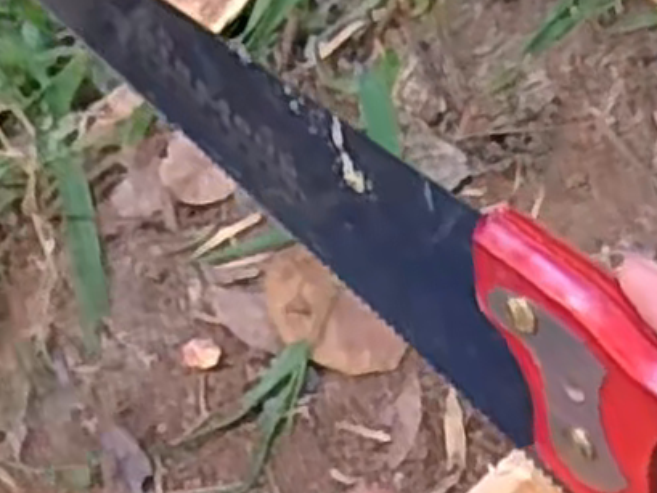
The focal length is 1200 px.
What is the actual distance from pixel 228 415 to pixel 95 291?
4.82 inches

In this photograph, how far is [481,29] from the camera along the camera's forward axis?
698 mm

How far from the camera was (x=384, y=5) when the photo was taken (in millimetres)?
732

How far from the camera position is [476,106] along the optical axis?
0.671 m

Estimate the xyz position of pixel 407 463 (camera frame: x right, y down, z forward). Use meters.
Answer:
(0.038, 0.101, 0.555)

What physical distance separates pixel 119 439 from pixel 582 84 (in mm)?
301

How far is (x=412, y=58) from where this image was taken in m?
0.710

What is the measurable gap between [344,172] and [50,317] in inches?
13.30

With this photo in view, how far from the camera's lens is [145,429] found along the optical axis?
0.591 m

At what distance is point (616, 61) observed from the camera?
0.638 m

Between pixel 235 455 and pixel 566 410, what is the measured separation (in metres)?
0.290

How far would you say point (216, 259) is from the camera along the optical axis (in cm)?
65.5

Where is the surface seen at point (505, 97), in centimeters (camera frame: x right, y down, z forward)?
(9.9, -8.3, 66.4)

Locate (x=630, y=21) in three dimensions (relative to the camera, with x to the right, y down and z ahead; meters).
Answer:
(0.166, -0.123, 0.648)

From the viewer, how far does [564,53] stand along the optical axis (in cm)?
65.1

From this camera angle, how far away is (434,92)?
69.1 centimetres
